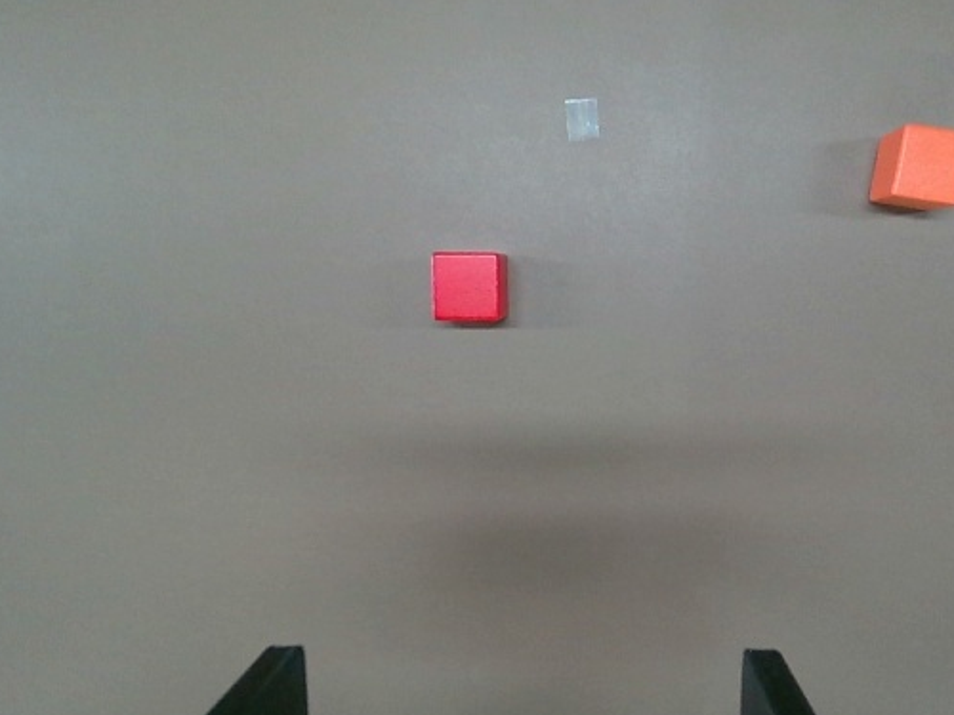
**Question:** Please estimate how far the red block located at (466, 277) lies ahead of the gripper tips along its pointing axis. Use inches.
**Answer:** About 15 in.

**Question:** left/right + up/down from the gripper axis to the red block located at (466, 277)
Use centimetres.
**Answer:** Shift 7 cm to the left and 11 cm up.

